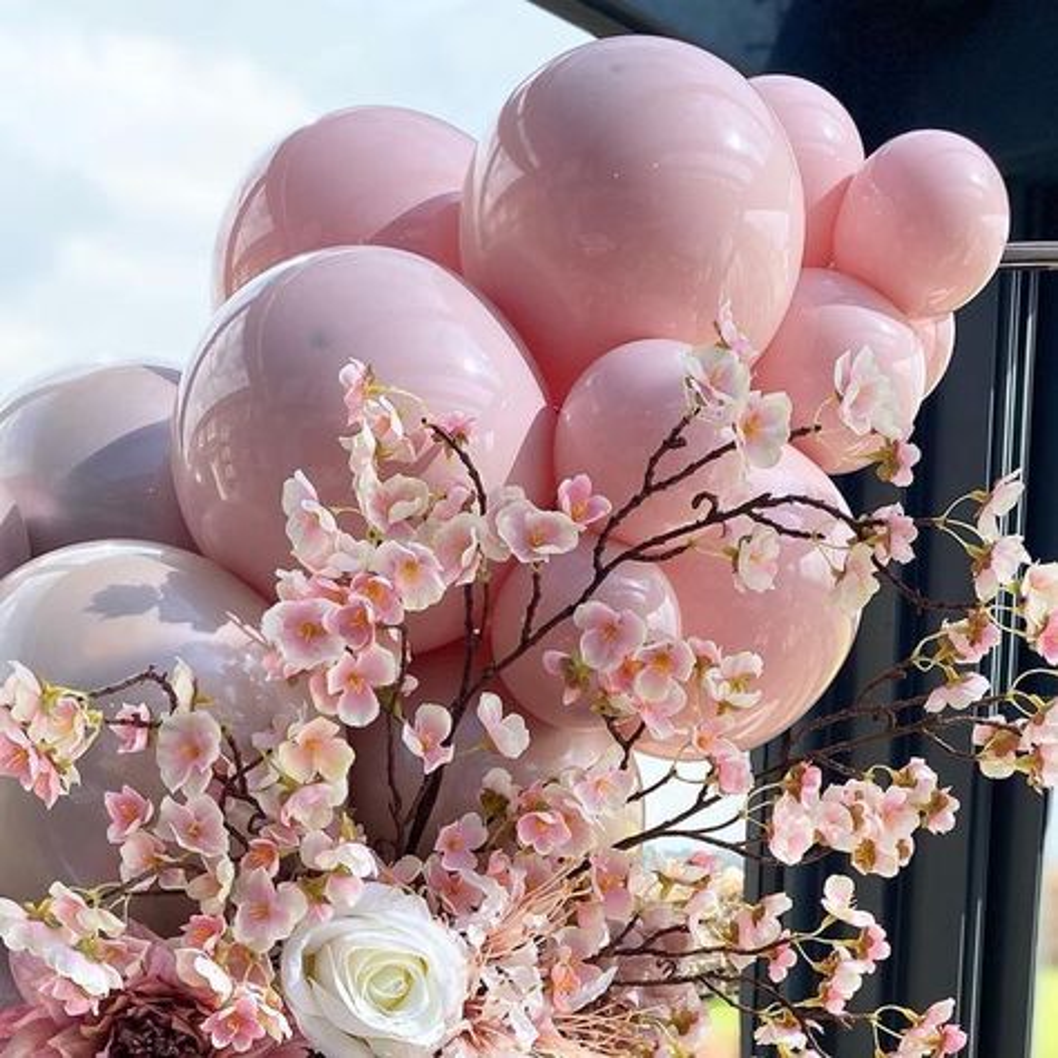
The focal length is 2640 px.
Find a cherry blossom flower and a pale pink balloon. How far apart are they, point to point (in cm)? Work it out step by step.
Cherry blossom flower: at (867, 396), depth ≈ 157.0 cm
Pale pink balloon: at (304, 407), depth ≈ 162.8 cm
Offset across the image ≈ 34.0 cm
Depth offset = 162.8 - 157.0 = 5.8 cm
Straight-line distance = √(offset across the image² + depth offset²) = √(34.0² + 5.8²) = 34.5 cm
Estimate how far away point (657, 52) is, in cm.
173.9
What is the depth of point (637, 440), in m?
1.640
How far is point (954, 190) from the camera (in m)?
1.837
